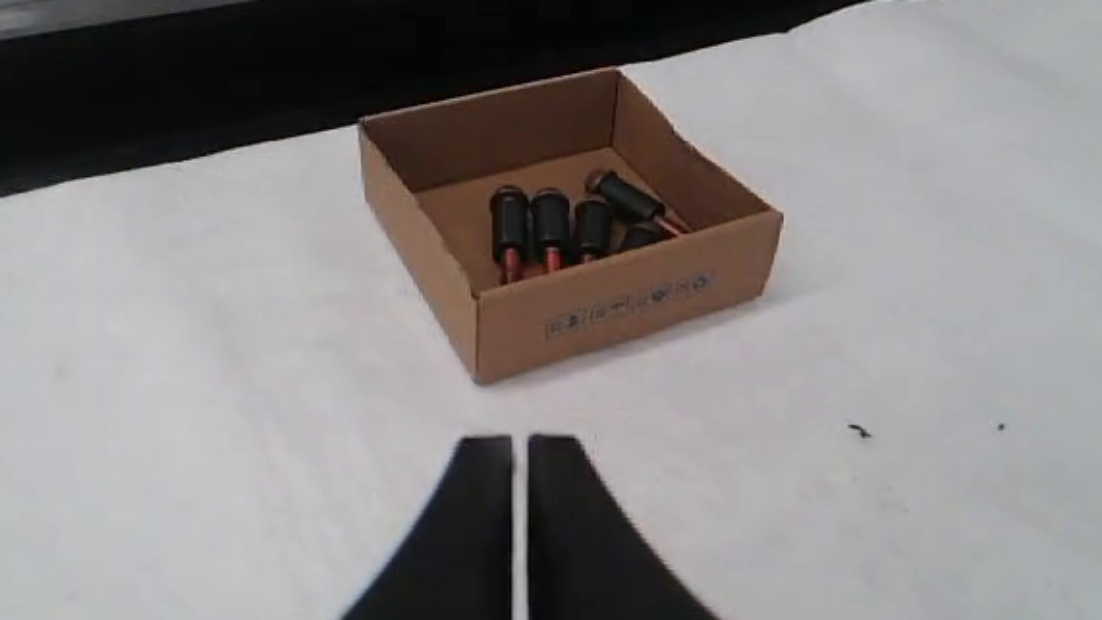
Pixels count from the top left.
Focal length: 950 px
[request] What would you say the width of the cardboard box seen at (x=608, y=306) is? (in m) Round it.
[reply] 0.15 m
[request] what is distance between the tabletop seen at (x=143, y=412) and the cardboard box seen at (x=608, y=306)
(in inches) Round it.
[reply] 8 in
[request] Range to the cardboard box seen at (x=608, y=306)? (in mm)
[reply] 397 mm
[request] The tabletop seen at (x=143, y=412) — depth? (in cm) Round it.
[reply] 38 cm
